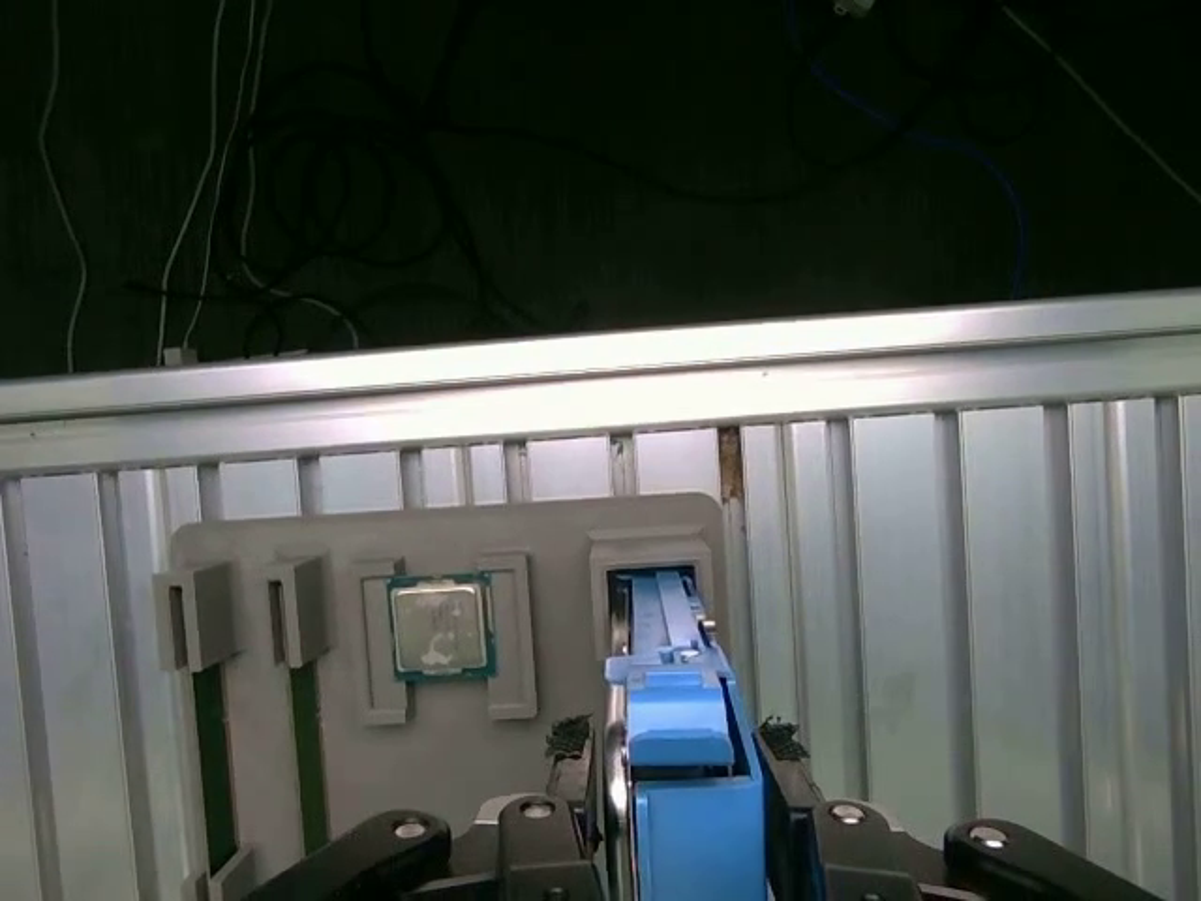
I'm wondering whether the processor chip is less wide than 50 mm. Yes
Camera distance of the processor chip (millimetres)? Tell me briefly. The processor chip sits about 261 mm away.
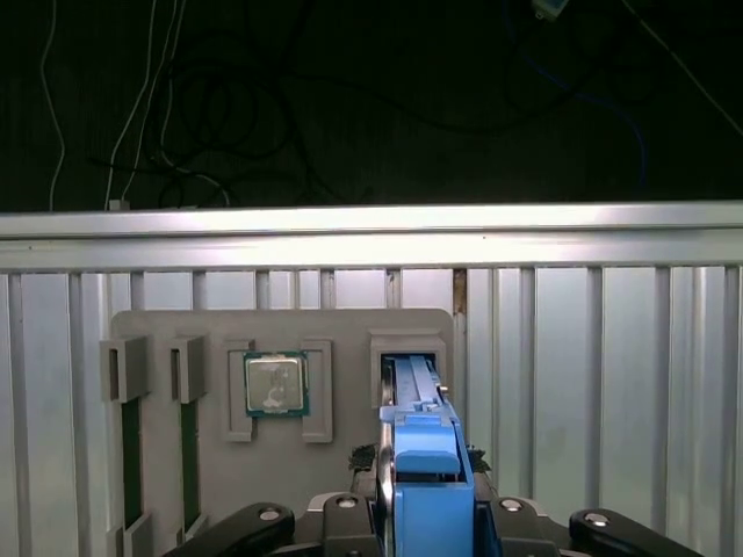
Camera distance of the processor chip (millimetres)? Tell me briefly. The processor chip sits about 261 mm away.
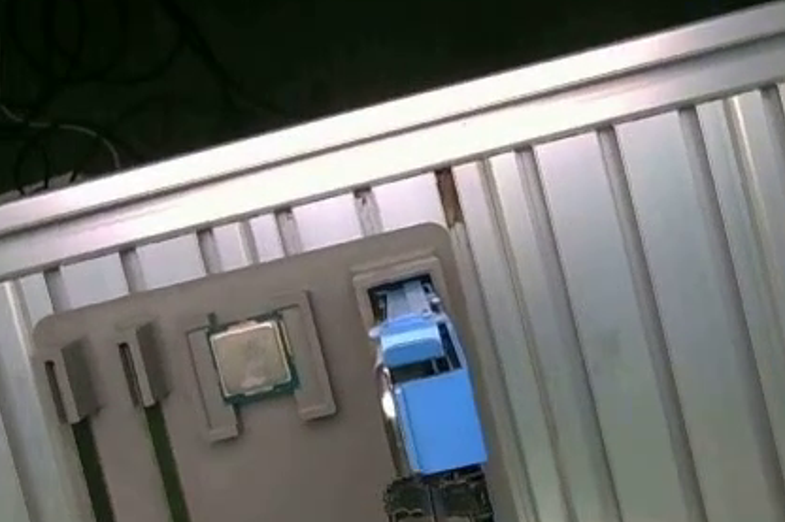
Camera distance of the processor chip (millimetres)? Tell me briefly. The processor chip sits about 345 mm away.
